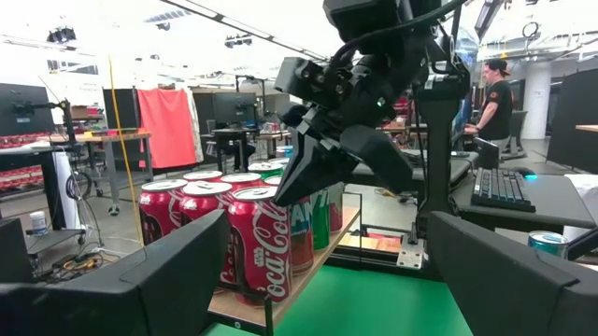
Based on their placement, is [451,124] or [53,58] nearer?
[451,124]

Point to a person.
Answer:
(491,93)

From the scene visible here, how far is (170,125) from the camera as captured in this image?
508.4 cm

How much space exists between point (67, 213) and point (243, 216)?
354.1 centimetres

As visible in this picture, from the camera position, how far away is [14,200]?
141.75 inches

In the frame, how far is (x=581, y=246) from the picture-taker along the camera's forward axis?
1.688 ft

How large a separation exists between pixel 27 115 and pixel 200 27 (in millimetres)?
3288

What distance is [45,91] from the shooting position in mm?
2641

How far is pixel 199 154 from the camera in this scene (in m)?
5.524

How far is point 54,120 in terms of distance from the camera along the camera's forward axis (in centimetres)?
283.0

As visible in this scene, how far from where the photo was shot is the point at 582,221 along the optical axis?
747mm

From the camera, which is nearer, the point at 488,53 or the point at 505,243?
the point at 505,243

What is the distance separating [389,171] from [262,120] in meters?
4.447

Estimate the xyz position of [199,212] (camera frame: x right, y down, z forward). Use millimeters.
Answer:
(-111, 45, 327)

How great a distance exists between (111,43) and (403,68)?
5825mm

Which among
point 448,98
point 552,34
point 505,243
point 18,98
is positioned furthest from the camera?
point 552,34

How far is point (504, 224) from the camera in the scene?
32.55 inches

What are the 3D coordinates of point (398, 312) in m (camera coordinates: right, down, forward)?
(0.172, 0.252, 0.534)
